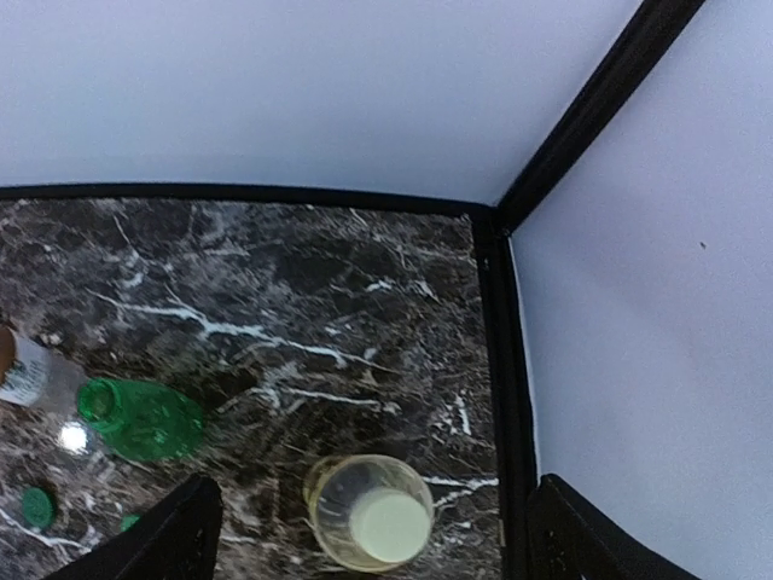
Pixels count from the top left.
Work out the vector from the gripper's fingertips to the green bottle, giving x, y, z in mm along the camera axes x forward, y right, z down. Answer: (133, -144, 31)
